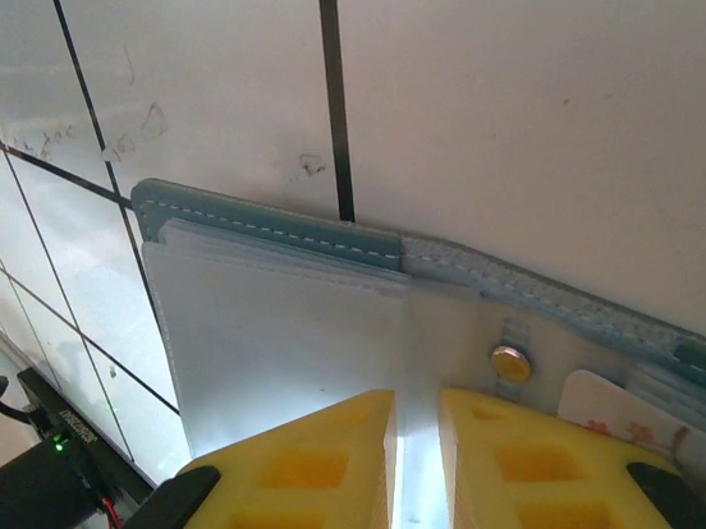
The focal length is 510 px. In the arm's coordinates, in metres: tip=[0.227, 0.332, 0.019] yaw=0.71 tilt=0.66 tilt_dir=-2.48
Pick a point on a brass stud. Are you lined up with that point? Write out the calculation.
Brass stud: pixel (512, 363)
Where the gripper would land if lowered vertically: (422, 411)
Gap right in the image ~ 0.015 m
Gap up in the image ~ 0.017 m
Image right, in the arm's axes = (cos(yaw), sin(yaw)) = (cos(0.71), sin(0.71)) = (0.758, 0.652)
Image up, in the arm's axes = (-sin(yaw), cos(yaw)) = (-0.652, 0.758)
Move = gap right * image right + gap up * image up = 0.015 * (0.758, 0.652) + 0.017 * (-0.652, 0.758) = (0.000, 0.023) m
New position = tip + move = (0.227, 0.332) + (0.000, 0.023) = (0.227, 0.355) m
Distance to move = sqrt(0.000**2 + 0.023**2) = 0.023 m
Lined up (within 0.02 m)? 0.023 >= 0.02, so no
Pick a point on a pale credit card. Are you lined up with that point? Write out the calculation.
Pale credit card: pixel (614, 421)
Where the gripper would land if lowered vertically: (422, 411)
Gap right in the image ~ 0.032 m
Gap up in the image ~ 0.014 m
Image right, in the arm's axes = (cos(yaw), sin(yaw)) = (cos(0.71), sin(0.71)) = (0.758, 0.652)
Image up, in the arm's axes = (-sin(yaw), cos(yaw)) = (-0.652, 0.758)
Move = gap right * image right + gap up * image up = 0.032 * (0.758, 0.652) + 0.014 * (-0.652, 0.758) = (0.015, 0.031) m
New position = tip + move = (0.227, 0.332) + (0.015, 0.031) = (0.242, 0.363) m
Distance to move = sqrt(0.015**2 + 0.031**2) = 0.034 m
Lined up (within 0.02 m)? 0.034 >= 0.02, so no
